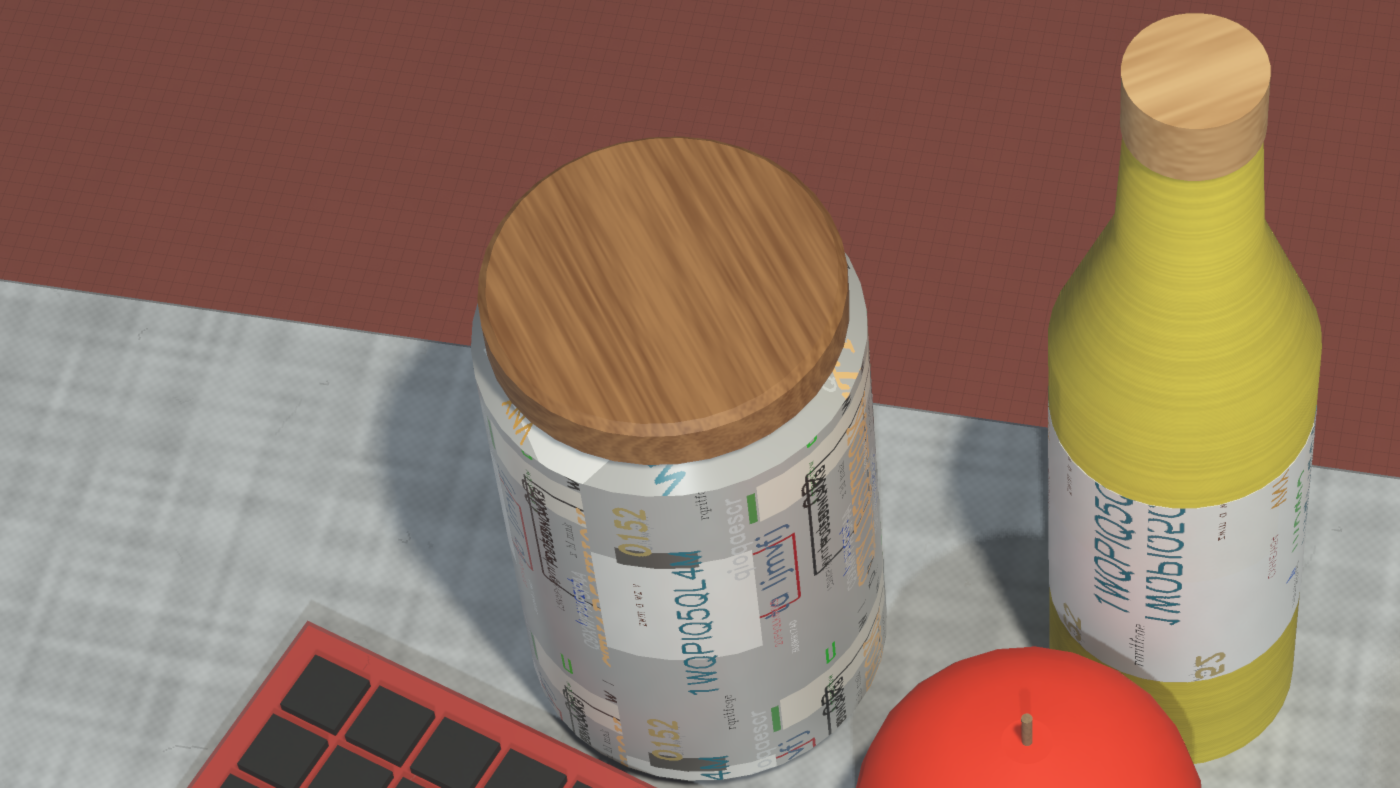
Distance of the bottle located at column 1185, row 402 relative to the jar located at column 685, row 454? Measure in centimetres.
10.8 cm
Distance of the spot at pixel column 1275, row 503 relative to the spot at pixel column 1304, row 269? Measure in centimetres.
121.0 cm
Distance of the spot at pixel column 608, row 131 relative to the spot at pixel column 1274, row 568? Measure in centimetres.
127.8 cm
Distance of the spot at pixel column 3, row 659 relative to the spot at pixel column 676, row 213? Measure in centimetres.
23.9 cm
